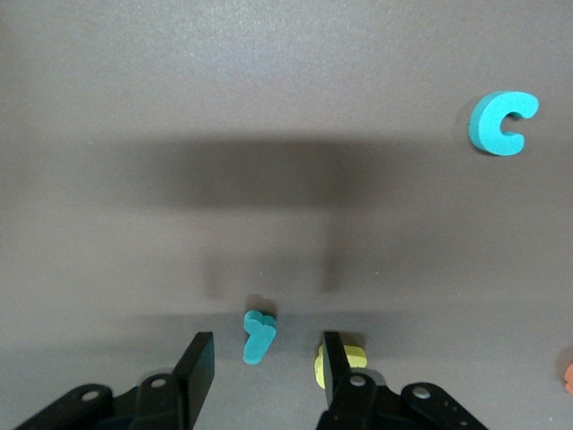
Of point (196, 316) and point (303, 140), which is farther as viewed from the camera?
point (196, 316)

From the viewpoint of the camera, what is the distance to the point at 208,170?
14.3 cm

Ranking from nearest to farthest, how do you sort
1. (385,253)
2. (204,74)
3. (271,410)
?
(204,74), (385,253), (271,410)

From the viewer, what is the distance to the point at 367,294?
0.17m

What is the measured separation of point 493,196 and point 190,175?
0.432 feet

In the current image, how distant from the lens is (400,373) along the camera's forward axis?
0.608ft

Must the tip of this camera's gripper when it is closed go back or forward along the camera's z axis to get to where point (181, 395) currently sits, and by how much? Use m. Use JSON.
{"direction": "back", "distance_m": 0.047}

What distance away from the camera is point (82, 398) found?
0.339 ft

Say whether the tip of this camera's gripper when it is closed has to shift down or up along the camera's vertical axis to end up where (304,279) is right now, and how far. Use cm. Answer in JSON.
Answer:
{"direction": "up", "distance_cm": 3.4}

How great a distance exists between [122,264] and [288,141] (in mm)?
93

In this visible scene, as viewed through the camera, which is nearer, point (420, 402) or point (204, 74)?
point (420, 402)

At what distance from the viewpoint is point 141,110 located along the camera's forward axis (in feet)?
0.44

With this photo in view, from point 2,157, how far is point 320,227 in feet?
0.43

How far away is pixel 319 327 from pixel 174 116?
0.12 meters

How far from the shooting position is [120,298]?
0.16m

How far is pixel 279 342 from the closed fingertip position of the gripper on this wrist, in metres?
0.01

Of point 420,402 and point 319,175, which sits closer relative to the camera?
point 420,402

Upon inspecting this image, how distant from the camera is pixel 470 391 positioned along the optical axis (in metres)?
0.19

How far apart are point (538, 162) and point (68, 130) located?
7.66 inches

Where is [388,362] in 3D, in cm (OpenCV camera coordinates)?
(5.2, 7.6, 18.2)

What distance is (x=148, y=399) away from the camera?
10.5 cm

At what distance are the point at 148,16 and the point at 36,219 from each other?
9.5cm

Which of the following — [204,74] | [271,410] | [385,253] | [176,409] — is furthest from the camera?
[271,410]

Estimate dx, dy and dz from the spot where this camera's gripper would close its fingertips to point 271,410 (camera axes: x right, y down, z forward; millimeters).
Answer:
(1, 44, 27)

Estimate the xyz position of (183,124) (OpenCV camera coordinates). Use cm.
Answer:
(-4.1, -3.7, 13.6)

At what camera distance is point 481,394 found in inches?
7.62

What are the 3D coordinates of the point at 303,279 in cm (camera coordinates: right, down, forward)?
(0.6, 2.9, 16.3)
